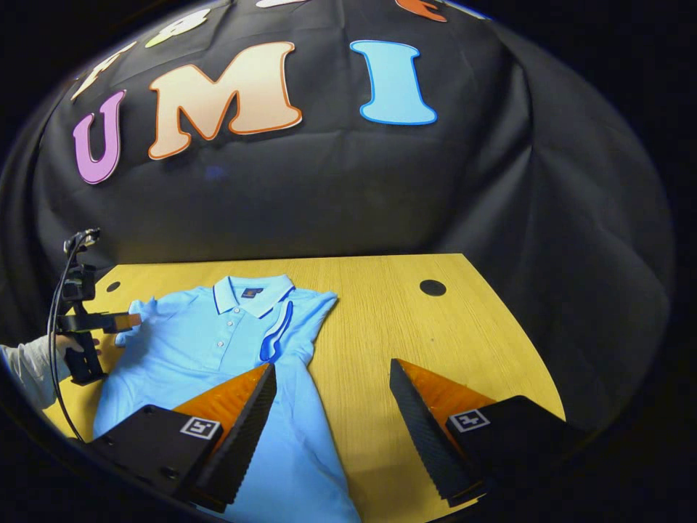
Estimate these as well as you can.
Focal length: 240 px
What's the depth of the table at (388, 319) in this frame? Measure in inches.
14.3

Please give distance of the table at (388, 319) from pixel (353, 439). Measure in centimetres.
21.9

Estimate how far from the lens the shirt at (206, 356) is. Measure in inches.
10.7

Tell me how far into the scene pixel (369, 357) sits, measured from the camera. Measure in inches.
11.7

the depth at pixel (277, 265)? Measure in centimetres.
50.6

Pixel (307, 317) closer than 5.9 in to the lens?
no

